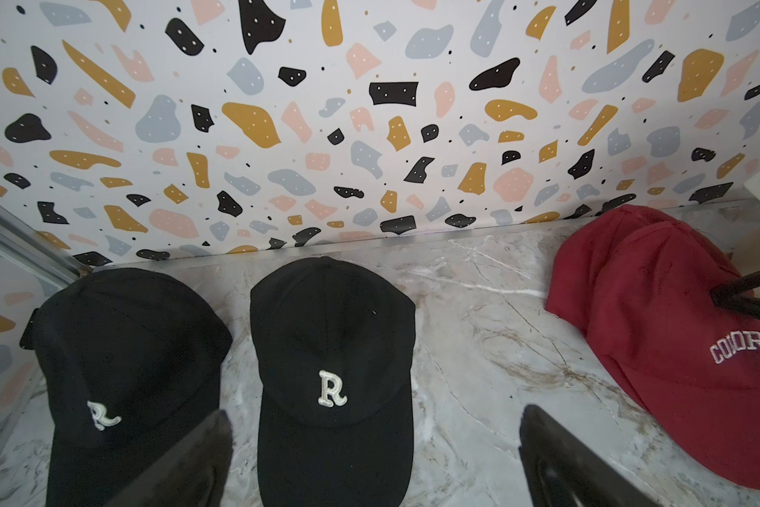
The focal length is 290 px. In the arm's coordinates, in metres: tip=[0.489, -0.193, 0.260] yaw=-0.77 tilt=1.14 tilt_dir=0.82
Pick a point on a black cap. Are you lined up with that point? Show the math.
Black cap: at (331, 318)
Where the gripper would land if lowered vertically: (385, 475)
Offset right in the picture ~ -0.046 m
Offset up in the picture ~ 0.108 m
Picture right, in the arm's axes = (cos(yaw), sin(yaw)) = (cos(-0.77), sin(-0.77)) = (0.718, -0.696)
Picture up, in the arm's axes = (-sin(yaw), cos(yaw)) = (0.696, 0.718)
Move = offset right * picture right + offset up * picture up = -0.046 * (0.718, -0.696) + 0.108 * (0.696, 0.718) = (0.042, 0.110) m
Goal = tip + move = (0.489, -0.193) + (0.042, 0.110) = (0.531, -0.083) m
Length of the move = sqrt(0.042**2 + 0.110**2) = 0.118 m
Lined up (within 0.02 m)? 0.118 >= 0.02, so no
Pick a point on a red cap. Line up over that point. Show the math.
Red cap: at (688, 354)
Where the gripper would land if lowered vertically: (385, 475)
Offset right in the picture ~ 0.288 m
Offset up in the picture ~ 0.083 m
Picture right, in the arm's axes = (cos(yaw), sin(yaw)) = (cos(-0.77), sin(-0.77)) = (0.718, -0.696)
Picture up, in the arm's axes = (-sin(yaw), cos(yaw)) = (0.696, 0.718)
Move = offset right * picture right + offset up * picture up = 0.288 * (0.718, -0.696) + 0.083 * (0.696, 0.718) = (0.265, -0.141) m
Goal = tip + move = (0.489, -0.193) + (0.265, -0.141) = (0.754, -0.334) m
Length of the move = sqrt(0.265**2 + (-0.141)**2) = 0.300 m
Lined up to begin with (within 0.02 m)? 0.300 >= 0.02, so no
